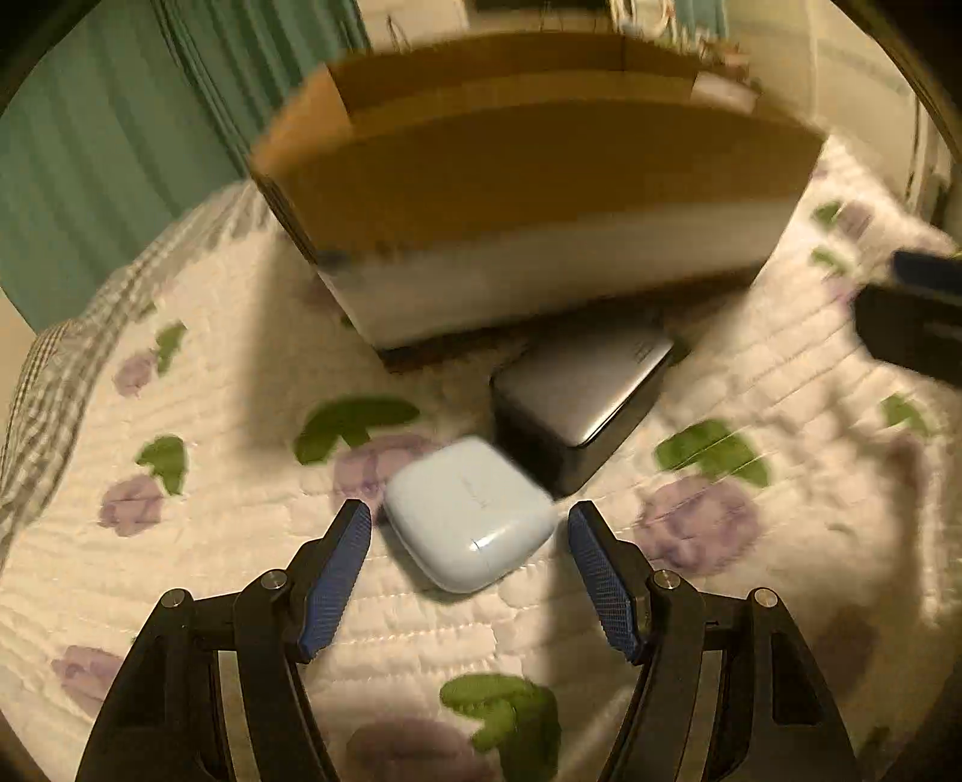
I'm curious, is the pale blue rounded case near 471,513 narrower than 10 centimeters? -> Yes.
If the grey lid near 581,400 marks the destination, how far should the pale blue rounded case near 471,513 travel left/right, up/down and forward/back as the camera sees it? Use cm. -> 3.3 right, then 3.2 up, then 0.6 forward
